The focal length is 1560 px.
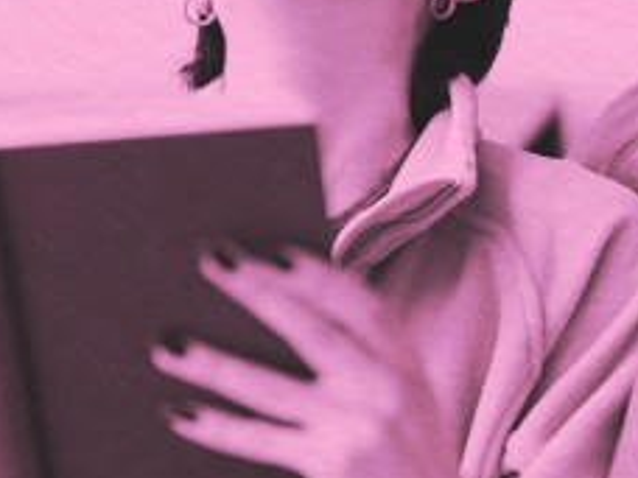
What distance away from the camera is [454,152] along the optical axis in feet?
3.19

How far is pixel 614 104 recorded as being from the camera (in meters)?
1.30

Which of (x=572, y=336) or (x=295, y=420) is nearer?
(x=295, y=420)

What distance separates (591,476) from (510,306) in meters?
0.11

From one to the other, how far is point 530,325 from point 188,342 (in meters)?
0.33

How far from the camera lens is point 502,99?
158 cm

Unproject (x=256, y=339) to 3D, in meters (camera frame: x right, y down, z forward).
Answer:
(-0.03, 0.04, 0.67)

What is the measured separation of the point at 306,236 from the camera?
65cm

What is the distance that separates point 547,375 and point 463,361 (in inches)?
2.0

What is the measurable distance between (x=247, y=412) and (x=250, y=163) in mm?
122

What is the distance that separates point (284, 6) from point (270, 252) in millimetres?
388

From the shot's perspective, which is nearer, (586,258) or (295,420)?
(295,420)

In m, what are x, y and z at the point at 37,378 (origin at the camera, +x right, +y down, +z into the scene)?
(-0.12, 0.06, 0.68)

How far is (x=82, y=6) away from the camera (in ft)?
6.63

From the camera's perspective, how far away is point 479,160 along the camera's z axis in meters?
1.04

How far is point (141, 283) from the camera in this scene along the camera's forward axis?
0.67 m

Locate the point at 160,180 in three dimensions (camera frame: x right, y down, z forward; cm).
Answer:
(-6, -2, 64)

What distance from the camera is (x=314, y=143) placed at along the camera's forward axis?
62cm

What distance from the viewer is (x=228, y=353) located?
0.67 metres

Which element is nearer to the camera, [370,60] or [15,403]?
[15,403]

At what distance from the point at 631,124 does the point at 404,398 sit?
1.87 feet
